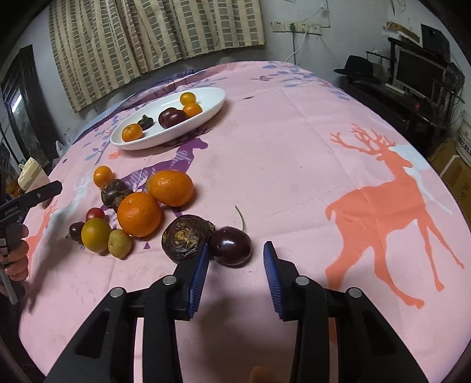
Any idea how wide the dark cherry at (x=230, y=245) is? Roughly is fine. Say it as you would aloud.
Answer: Thirty millimetres
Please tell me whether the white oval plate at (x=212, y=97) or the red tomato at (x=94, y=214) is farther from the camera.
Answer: The white oval plate
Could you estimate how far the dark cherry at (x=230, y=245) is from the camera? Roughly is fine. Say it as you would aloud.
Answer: One hundred sixteen millimetres
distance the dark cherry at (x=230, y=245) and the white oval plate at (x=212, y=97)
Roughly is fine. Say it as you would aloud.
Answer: Three hundred fifty-four millimetres
